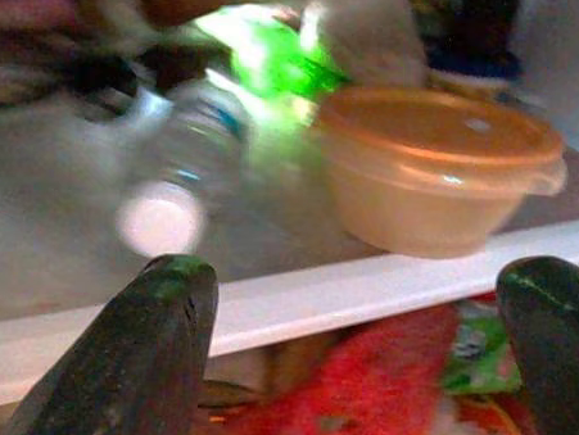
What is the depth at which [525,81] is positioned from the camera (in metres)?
0.491

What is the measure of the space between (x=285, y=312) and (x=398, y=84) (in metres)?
0.280

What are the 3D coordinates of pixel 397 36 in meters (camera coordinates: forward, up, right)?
(0.437, 0.151, 0.090)

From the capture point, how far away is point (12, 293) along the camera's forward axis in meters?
0.195

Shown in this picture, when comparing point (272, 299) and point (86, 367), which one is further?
point (272, 299)

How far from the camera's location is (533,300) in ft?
0.274

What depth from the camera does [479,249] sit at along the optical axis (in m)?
0.261

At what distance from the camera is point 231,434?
12.57 inches

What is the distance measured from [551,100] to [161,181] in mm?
400

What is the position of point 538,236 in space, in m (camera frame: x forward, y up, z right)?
(0.288, -0.011, 0.142)

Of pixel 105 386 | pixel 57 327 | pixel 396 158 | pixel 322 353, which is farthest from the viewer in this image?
pixel 322 353

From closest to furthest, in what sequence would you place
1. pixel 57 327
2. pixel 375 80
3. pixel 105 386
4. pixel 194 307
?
pixel 105 386 < pixel 194 307 < pixel 57 327 < pixel 375 80

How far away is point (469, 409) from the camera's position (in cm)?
35.5

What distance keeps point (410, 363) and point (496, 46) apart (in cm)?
33.3

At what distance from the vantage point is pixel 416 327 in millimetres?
335

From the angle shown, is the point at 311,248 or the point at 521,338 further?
the point at 311,248

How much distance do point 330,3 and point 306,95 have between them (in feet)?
0.262

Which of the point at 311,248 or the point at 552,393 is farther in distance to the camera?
the point at 311,248

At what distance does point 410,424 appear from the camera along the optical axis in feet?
1.053

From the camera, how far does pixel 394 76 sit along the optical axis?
430mm

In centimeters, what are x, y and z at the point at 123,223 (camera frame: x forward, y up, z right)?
(21.2, -0.3, -6.6)

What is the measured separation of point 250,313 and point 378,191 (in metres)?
0.081

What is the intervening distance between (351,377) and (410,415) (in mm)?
45
